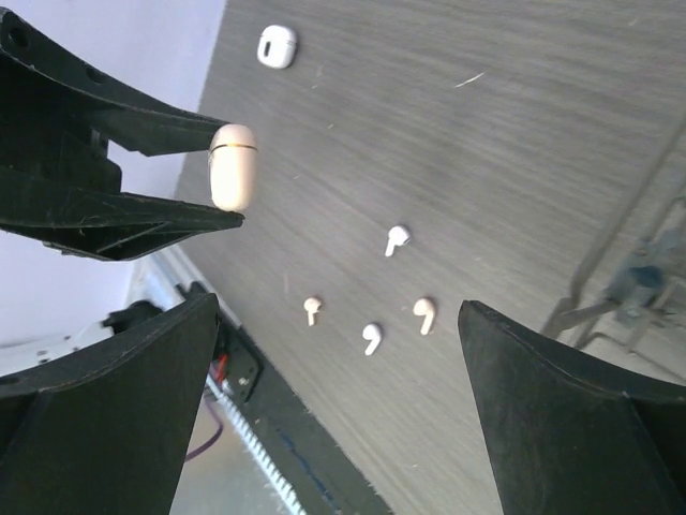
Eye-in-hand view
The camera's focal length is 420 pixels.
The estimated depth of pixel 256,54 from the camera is 53.9 cm.
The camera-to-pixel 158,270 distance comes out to 72.7 cm.
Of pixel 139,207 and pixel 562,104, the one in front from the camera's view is pixel 139,207.
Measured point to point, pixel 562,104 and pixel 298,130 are 28.4 cm apart.
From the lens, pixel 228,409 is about 58.3 cm away.
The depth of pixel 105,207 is 19.6 cm.
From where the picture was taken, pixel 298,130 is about 48.5 cm away.
